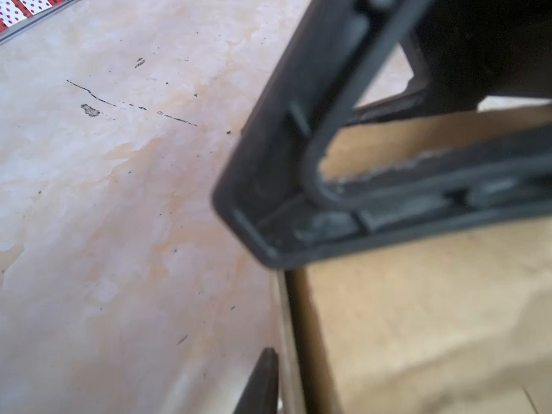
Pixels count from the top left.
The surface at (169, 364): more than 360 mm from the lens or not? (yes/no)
No.

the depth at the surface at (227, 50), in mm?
Around 322 mm.

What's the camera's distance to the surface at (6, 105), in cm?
Around 27.2 cm.

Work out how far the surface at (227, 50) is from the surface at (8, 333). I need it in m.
Around 0.302 m.

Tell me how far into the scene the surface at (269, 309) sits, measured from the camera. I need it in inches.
Around 7.3 in.

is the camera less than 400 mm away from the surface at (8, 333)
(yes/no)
Yes.

